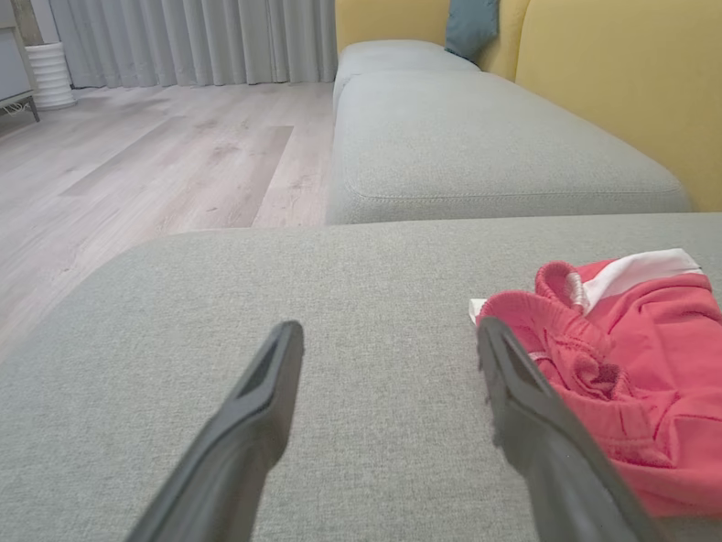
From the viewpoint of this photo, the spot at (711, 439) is 172 mm away.
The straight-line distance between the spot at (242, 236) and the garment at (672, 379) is 395 mm.
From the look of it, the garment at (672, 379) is 203 mm from the camera.
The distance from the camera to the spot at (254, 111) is 2740 mm.
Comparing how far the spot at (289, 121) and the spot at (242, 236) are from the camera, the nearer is the spot at (242, 236).
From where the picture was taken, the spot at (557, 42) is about 1209 mm away.
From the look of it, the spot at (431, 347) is 287 mm from the camera.
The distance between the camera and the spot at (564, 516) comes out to 63 mm.
